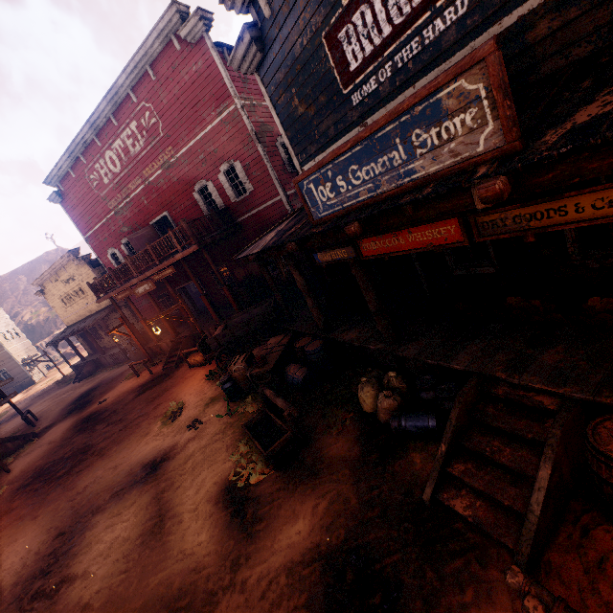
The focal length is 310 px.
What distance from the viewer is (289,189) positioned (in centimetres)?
1427

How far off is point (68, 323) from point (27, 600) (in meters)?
28.5

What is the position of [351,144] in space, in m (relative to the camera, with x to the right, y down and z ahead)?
(0.60, -2.13, 4.02)

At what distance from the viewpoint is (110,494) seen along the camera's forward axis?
805cm

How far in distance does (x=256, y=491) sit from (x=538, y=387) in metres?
5.03

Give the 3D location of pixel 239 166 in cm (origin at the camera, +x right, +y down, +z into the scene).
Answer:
(-302, -636, 1388)

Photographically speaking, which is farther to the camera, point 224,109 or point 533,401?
point 224,109

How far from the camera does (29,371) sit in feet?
121

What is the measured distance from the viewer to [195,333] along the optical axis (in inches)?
666

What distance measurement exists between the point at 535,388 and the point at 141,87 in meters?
18.4

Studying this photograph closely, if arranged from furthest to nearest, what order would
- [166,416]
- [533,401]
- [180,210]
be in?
[180,210], [166,416], [533,401]

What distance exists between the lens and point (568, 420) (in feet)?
11.2

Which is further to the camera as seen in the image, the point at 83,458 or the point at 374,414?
the point at 83,458

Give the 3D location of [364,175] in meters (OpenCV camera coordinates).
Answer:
(0.79, -1.78, 4.17)

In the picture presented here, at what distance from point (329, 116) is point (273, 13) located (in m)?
2.27

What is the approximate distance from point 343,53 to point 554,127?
4611mm

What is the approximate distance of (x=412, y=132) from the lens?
10.9ft

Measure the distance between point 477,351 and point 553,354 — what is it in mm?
959

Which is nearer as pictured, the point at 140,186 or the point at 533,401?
the point at 533,401

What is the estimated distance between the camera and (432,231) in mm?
3842

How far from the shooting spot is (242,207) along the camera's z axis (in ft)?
48.9

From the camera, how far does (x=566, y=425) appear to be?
3.38m

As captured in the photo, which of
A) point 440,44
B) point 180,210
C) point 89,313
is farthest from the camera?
point 89,313
